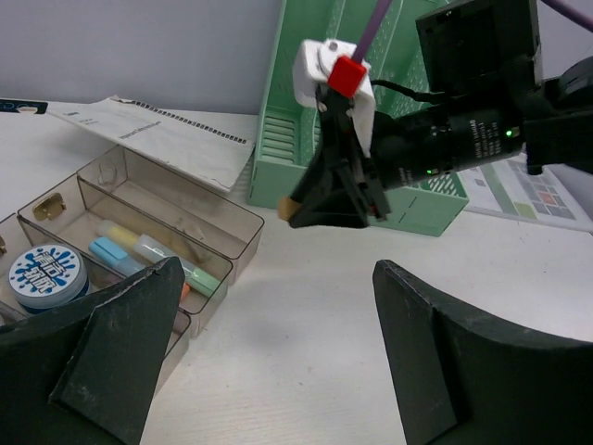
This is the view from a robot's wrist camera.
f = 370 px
> How far into the scene is pixel (22,246), counting from the camera?
[A] 40.6 centimetres
[B] 76.7 centimetres
A
> Next: the round blue tin at (42,274) or pixel (313,14), which is closer to the camera?
[A] the round blue tin at (42,274)
[B] pixel (313,14)
A
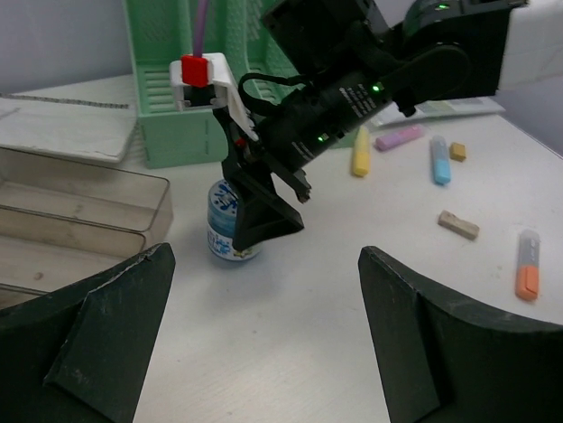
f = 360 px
> How far into the scene is the jar at (227,230), counting from the camera?
[A] 80.0 centimetres
[B] 8.1 centimetres
[C] 17.4 centimetres
[D] 37.4 centimetres
D
> Next: pixel (544,45) or pixel (210,121), which is closer to the camera?
[A] pixel (210,121)
[B] pixel (544,45)
B
